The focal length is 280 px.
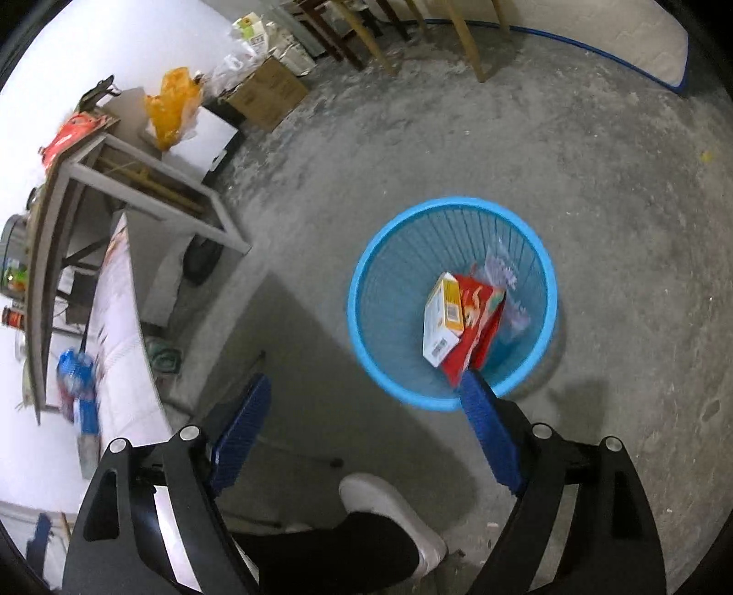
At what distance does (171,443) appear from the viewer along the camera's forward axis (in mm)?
60

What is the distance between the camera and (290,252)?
2.542 feet

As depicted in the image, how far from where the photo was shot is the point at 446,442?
45.1 cm

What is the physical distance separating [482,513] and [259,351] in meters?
0.684

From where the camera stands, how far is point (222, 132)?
1.118 m

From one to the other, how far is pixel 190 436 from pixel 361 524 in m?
0.467

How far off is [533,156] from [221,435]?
681 millimetres

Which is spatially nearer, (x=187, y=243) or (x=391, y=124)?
(x=391, y=124)

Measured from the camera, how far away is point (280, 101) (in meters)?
0.978

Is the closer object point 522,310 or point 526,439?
point 526,439

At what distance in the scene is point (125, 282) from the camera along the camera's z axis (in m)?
0.255

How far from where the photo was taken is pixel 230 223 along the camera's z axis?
959mm

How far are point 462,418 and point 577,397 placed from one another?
0.691 ft

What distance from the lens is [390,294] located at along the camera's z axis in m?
0.411

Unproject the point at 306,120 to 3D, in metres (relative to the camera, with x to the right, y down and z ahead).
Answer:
(-0.227, -0.731, 0.946)

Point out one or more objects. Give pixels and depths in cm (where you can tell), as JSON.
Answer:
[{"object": "round blue mesh waste basket", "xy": [367, 293]}, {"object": "red snack packet", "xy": [479, 321], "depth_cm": 33.1}, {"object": "grey concrete floor", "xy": [596, 160]}, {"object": "clear wrapper", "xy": [506, 270]}, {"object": "white shoe", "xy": [390, 504], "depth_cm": 42.3}, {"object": "white-and-yellow medicine box", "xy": [441, 321], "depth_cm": 39.6}]

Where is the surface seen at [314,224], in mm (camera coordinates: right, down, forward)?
(-133, -215, 750)

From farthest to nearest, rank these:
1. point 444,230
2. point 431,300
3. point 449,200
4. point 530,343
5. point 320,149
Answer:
point 320,149, point 431,300, point 444,230, point 449,200, point 530,343
